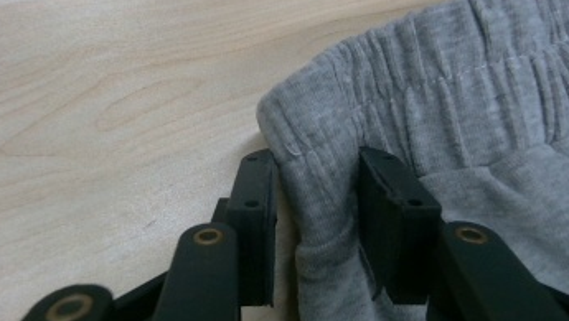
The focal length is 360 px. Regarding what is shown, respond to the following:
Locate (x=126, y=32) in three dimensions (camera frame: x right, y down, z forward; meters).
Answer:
(-0.056, -0.045, 0.125)

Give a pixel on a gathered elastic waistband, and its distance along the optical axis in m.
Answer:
(467, 46), 0.123 m

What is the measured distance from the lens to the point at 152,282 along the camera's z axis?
0.07 m

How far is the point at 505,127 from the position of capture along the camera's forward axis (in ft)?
0.40

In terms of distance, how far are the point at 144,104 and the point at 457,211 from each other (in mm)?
109

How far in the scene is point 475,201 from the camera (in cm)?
11.6

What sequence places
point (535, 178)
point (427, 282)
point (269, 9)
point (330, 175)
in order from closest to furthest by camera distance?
point (427, 282), point (330, 175), point (535, 178), point (269, 9)

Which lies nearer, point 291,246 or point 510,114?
point 291,246

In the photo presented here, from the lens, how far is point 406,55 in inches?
4.60

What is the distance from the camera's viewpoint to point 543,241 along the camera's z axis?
0.12 m

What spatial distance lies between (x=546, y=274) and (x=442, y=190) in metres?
0.04

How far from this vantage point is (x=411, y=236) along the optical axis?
0.07m

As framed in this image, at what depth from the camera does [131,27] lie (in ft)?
0.41

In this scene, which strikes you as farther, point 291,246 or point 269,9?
point 269,9

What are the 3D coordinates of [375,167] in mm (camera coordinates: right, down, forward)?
(23, 2, 91)

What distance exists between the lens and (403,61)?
117 mm

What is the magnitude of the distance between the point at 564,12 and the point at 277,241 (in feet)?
0.49

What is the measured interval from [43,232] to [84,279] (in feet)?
0.06
